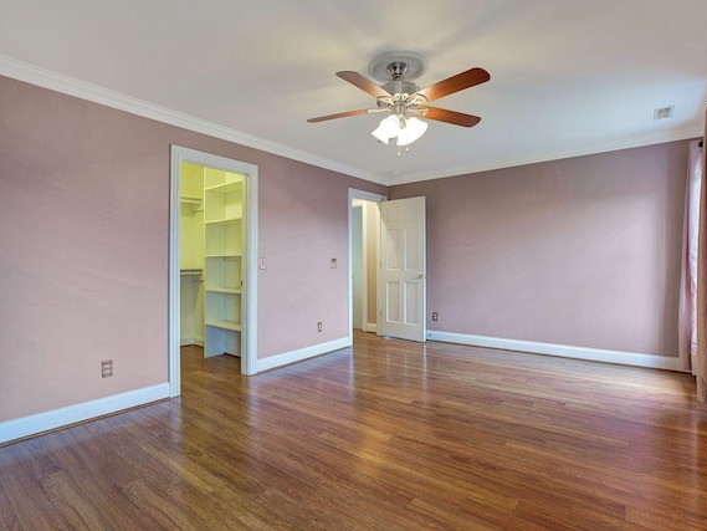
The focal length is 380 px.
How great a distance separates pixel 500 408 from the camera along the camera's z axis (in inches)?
119

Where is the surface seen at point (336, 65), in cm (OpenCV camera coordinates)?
(-11, -131, 248)

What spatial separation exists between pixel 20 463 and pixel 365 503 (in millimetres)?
2042

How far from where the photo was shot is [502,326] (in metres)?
5.00

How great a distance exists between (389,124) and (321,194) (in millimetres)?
2497

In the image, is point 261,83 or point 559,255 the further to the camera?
point 559,255

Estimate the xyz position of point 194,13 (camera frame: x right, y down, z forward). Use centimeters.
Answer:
(-82, -131, 198)

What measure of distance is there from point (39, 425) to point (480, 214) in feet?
16.3

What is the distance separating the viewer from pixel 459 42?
2230 millimetres

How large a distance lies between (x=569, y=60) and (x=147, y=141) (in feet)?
10.5

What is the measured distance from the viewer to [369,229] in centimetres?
652

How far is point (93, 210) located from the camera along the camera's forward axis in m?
2.87

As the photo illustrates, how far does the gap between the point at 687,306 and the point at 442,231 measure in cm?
282

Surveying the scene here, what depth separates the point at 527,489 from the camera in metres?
1.95

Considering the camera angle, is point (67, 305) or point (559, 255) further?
point (559, 255)

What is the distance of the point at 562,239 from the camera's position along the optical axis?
15.0ft

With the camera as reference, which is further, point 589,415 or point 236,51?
point 589,415

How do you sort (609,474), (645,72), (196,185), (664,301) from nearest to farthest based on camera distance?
(609,474) → (645,72) → (664,301) → (196,185)

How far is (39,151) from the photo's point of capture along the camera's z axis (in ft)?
8.57

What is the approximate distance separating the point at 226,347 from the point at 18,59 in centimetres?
353

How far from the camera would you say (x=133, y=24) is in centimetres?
207

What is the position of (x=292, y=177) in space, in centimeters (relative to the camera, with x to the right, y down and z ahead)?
(-71, -104, 446)

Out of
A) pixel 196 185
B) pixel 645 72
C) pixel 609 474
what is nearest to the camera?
pixel 609 474
